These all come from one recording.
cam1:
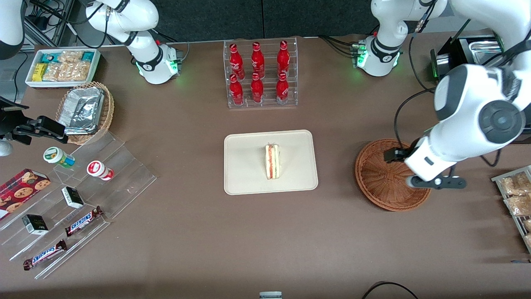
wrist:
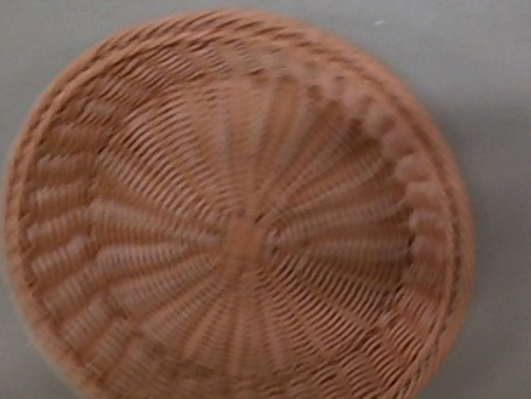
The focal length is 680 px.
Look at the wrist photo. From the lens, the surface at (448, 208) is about 39 centimeters away.
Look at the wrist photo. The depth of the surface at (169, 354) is 50 centimeters.
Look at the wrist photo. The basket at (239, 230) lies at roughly 46 centimeters from the camera.
